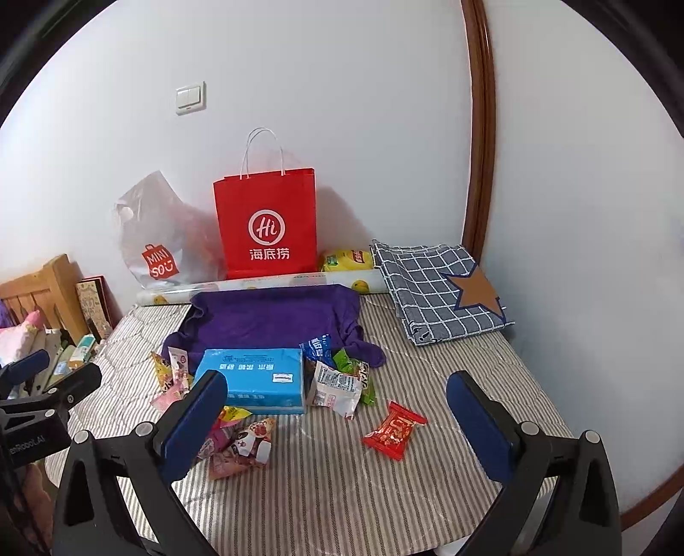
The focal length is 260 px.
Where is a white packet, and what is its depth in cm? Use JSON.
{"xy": [336, 387], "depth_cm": 34.7}
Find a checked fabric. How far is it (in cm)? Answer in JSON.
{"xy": [440, 291], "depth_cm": 56.1}
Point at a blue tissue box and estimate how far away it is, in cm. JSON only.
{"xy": [257, 379], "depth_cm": 32.2}
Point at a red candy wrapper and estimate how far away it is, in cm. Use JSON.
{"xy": [396, 430], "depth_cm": 29.4}
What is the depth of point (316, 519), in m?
0.212
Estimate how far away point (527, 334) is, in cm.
52.2
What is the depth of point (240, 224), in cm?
55.0
